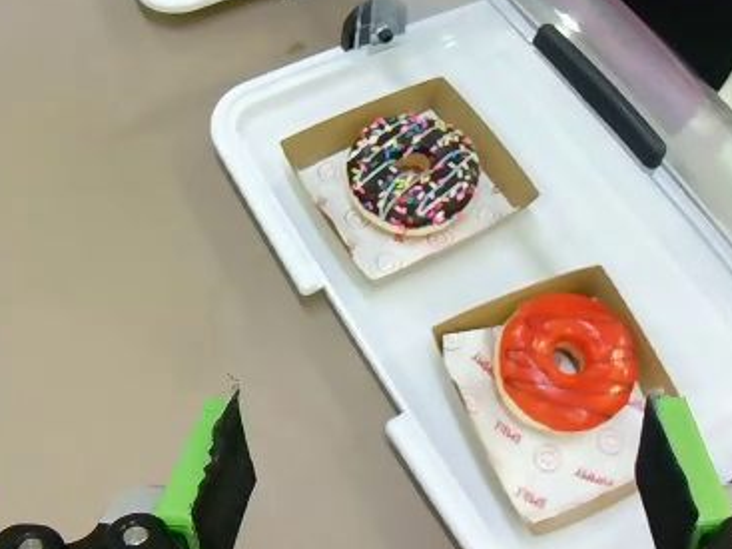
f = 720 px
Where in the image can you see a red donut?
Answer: (567, 358)
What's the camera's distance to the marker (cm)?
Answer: marker not found
